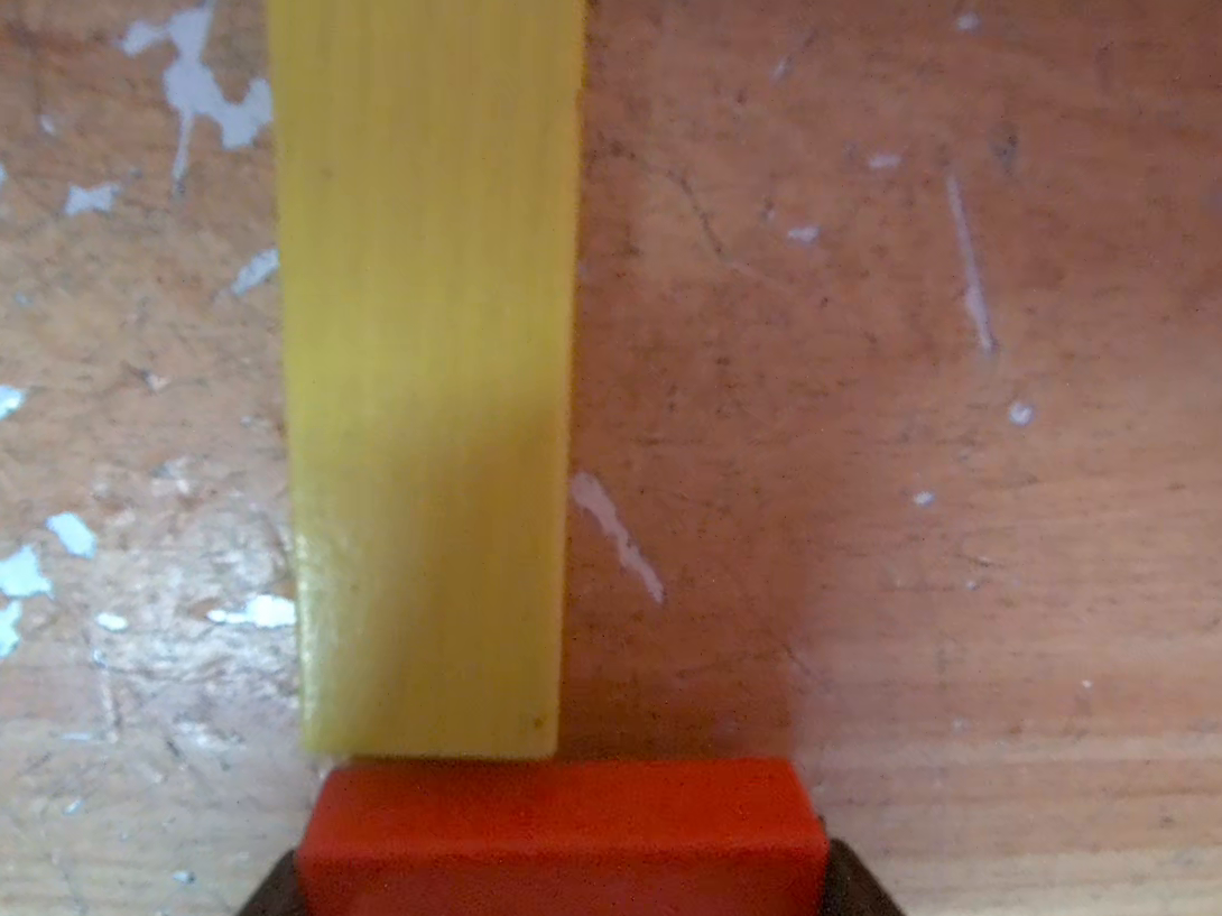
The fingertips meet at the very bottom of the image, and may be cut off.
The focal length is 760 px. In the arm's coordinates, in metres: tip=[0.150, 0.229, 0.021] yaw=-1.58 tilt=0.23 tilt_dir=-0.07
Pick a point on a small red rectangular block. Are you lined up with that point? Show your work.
Small red rectangular block: pixel (534, 905)
Where the gripper would land: (574, 892)
Error right in the picture: about -0.004 m
Error up in the picture: about 0.006 m
Picture right, in the arm's axes = (cos(yaw), sin(yaw)) = (cos(-1.58), sin(-1.58)) = (-0.009, -1.000)
Picture up, in the arm's axes = (-sin(yaw), cos(yaw)) = (1.000, -0.009)
Move = error right * picture right + error up * picture up = -0.004 * (-0.009, -1.000) + 0.006 * (1.000, -0.009) = (0.006, 0.004) m
New position = tip + move = (0.150, 0.229) + (0.006, 0.004) = (0.156, 0.233) m
Distance to move = sqrt(0.006^2 + 0.004^2) = 0.007 m
Lined up (within 0.02 m)? 0.007 < 0.02, so yes
